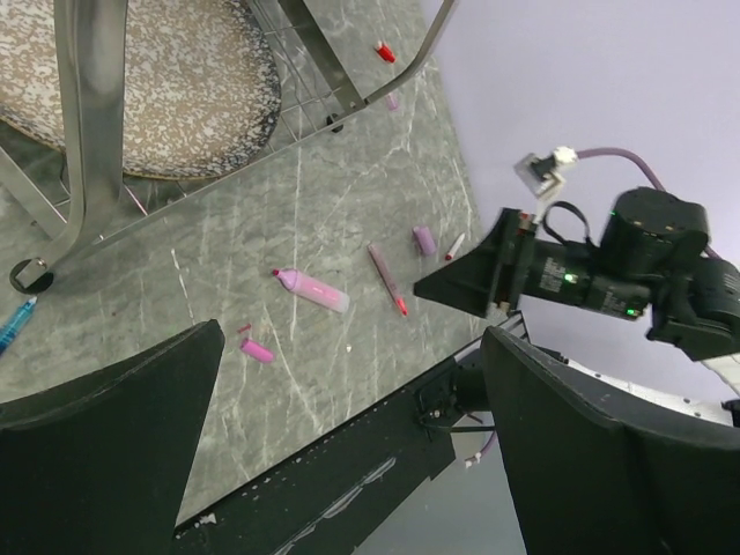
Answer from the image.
> In a horizontally flipped copy of this photo, which side would the small blue pen at [19, 323] be on compared with the rounded pink cap at [250, 347], left or right?
1: right
2: left
1
> If the pink pen at [294, 280] were pushed toward the left edge of the photo, would it get horizontally farther from the small blue pen at [19, 323]?
1: no
2: yes
1
> In the camera's view, shifting the gripper which way, right or left, would narrow the sideways gap to the rounded pink cap at [250, 347]?
1: right
2: left
2
